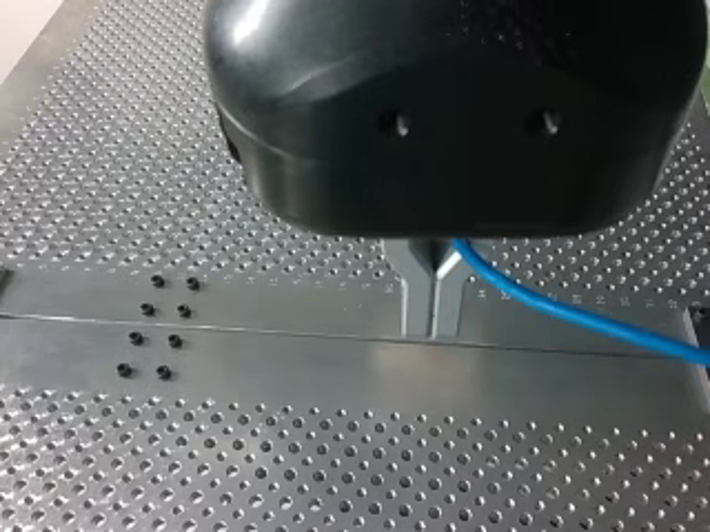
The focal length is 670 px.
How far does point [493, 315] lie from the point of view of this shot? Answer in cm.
55.5 cm.
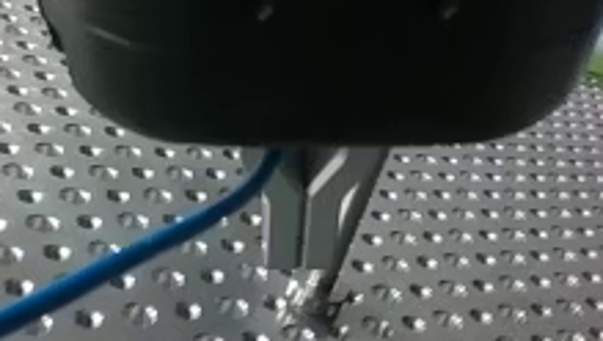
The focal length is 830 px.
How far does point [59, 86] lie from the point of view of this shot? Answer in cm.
31.8 cm.
